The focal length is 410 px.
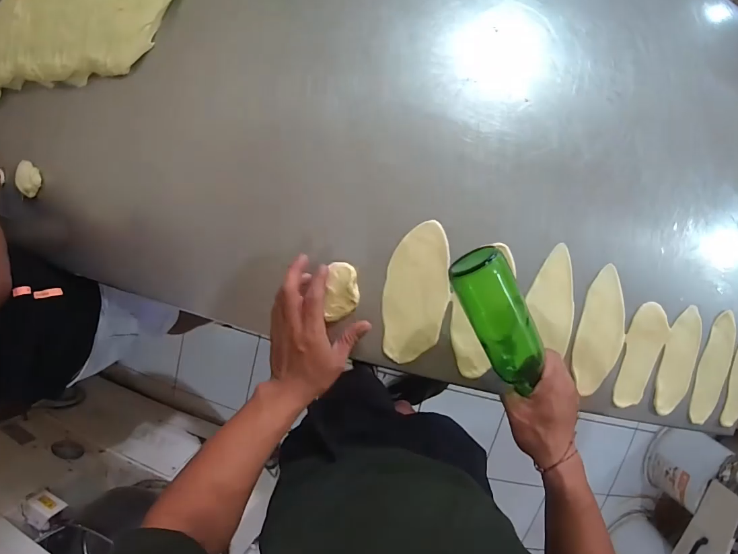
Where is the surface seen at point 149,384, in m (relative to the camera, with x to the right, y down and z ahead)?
(-0.871, 0.422, 1.435)

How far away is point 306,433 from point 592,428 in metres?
1.30

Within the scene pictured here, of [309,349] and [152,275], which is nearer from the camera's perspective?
[309,349]

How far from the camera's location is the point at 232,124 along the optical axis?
0.56m

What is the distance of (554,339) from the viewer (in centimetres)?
51.5

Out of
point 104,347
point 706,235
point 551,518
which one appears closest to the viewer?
point 551,518

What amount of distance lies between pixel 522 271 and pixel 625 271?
0.16 meters

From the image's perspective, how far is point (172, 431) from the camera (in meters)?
1.26

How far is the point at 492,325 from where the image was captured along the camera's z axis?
1.315ft

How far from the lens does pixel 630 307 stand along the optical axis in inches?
19.88

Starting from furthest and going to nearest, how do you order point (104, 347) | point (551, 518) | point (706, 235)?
point (104, 347)
point (706, 235)
point (551, 518)

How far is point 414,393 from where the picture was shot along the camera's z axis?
1.26 metres

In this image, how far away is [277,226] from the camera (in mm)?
560

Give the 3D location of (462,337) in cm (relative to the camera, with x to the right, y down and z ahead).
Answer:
(12.3, 7.8, 52.6)

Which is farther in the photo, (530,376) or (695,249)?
(695,249)

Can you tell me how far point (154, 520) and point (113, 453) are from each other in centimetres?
96.5

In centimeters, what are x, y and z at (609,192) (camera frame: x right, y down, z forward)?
(34.3, -12.2, 50.8)

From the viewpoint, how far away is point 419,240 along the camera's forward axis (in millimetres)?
520

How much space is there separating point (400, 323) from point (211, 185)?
33.6 cm

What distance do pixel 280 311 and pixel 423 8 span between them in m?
0.49

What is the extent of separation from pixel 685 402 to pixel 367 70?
2.328 feet

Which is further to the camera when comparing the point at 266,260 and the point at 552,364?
the point at 266,260

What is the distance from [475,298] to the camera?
0.40 meters
